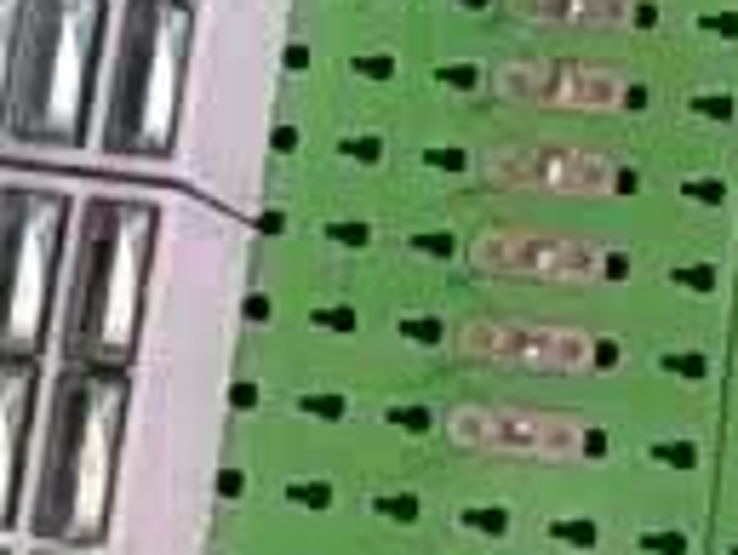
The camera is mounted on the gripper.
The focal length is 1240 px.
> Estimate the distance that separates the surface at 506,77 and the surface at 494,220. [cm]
8.5
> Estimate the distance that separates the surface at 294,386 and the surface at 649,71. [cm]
27.3
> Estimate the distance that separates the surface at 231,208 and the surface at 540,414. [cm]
20.6
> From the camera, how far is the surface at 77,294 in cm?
56.8
